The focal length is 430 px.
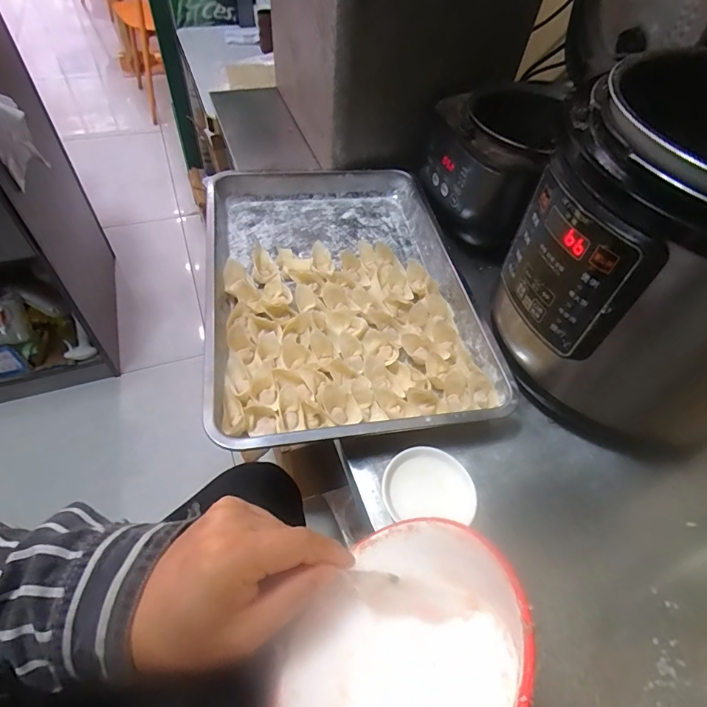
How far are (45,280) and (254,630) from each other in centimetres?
126.1

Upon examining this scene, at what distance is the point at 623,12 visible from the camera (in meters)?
0.537

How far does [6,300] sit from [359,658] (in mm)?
1273

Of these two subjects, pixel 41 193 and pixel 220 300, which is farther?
pixel 41 193

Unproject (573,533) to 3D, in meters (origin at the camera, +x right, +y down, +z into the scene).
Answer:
(0.223, 0.182, 0.435)

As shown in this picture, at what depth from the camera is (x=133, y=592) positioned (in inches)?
9.60

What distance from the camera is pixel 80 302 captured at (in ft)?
3.821

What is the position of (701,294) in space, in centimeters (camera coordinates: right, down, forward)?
(31.3, -5.3, 38.5)

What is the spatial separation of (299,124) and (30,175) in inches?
22.70

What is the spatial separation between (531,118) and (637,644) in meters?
0.672

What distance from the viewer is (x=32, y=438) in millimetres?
1224

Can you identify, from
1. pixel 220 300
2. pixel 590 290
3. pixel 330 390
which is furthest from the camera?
pixel 220 300

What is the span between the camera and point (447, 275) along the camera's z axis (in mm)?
597

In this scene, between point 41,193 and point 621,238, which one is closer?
point 621,238

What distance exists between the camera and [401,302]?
0.565m

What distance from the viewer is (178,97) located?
1.247m

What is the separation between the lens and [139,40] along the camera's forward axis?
5.170ft

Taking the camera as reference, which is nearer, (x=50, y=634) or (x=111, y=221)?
(x=50, y=634)

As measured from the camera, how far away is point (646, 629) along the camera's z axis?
38.3cm

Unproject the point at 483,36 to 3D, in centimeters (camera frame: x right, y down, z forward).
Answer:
(17.7, -43.0, 58.2)

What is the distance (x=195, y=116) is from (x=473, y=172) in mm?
1073

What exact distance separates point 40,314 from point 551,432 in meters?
1.289

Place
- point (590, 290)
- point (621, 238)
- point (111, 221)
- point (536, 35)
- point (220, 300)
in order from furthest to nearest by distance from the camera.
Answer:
point (111, 221), point (536, 35), point (220, 300), point (590, 290), point (621, 238)
